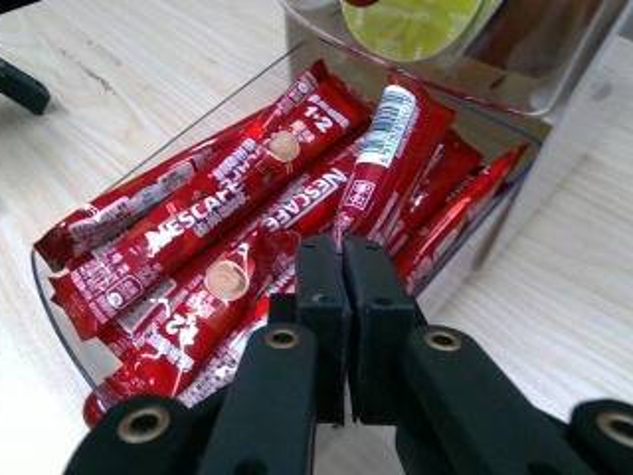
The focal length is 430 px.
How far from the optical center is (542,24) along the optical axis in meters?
0.123

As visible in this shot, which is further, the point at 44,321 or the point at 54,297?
the point at 44,321

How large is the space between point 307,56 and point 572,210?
17.5 centimetres

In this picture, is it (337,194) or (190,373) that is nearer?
(190,373)

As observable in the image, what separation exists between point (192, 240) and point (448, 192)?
95 millimetres

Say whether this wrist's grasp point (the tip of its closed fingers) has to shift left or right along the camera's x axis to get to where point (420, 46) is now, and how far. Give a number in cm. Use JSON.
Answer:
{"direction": "right", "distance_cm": 3.3}

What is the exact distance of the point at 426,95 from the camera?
14.6 cm

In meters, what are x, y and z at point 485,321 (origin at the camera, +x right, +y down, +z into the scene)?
(0.081, 0.040, 0.210)

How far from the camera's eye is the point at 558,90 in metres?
0.131

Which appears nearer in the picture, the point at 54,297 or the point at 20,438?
the point at 54,297

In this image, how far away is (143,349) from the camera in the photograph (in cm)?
14.8

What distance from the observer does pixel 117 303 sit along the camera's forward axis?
5.76 inches

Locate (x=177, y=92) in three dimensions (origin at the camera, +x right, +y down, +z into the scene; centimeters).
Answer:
(-10.9, -11.3, 32.9)

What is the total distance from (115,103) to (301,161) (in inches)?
8.55

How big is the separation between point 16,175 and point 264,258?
21.6 cm

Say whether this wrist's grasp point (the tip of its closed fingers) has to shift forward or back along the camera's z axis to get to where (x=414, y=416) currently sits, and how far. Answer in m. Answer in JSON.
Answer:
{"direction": "back", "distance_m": 0.045}

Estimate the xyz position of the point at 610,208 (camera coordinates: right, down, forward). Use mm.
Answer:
(169, -17, 255)

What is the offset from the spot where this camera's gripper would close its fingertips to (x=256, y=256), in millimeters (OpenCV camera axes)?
(-25, 0, 45)

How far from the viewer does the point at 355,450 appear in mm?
174

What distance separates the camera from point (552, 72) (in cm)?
12.9

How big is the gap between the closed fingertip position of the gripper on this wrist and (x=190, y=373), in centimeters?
6.4

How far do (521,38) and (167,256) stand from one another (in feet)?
0.438

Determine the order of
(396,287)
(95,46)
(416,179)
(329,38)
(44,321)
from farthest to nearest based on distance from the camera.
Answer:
(95,46) > (44,321) > (329,38) > (416,179) > (396,287)

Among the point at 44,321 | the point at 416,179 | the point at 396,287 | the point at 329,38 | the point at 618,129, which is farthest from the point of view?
the point at 618,129

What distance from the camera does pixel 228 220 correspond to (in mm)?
163

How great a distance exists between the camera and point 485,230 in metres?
0.168

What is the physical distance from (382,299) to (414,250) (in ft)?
0.235
